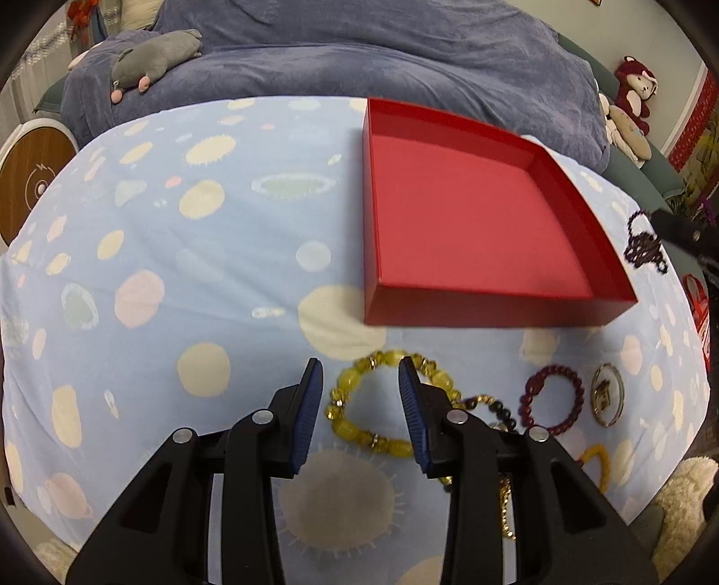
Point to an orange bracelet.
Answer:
(596, 464)

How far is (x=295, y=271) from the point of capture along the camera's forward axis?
180 millimetres

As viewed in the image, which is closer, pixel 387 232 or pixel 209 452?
pixel 209 452

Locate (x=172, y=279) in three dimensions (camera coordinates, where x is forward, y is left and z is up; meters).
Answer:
(0.164, 0.133, 0.009)

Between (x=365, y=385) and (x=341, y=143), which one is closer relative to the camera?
(x=365, y=385)

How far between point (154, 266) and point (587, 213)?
16.06 inches

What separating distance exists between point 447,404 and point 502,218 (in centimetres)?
22.1

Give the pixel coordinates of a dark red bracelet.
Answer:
(553, 396)

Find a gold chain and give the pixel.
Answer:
(504,496)

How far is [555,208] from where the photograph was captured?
10.46 inches

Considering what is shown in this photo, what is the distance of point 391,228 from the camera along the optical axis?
0.211 m

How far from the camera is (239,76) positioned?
575 mm

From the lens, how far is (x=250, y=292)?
6.63 inches

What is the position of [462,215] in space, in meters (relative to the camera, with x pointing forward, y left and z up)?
(0.233, -0.094, 0.070)

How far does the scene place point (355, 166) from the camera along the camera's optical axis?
252mm

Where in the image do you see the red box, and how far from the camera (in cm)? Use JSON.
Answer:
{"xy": [571, 194], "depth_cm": 23.5}

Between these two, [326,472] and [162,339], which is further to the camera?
[162,339]

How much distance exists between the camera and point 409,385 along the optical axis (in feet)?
0.331

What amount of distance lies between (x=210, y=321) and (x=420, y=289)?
126 mm

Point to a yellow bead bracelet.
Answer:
(355, 401)

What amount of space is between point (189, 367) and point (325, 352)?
84 millimetres

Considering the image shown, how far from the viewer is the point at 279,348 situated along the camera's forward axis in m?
0.152
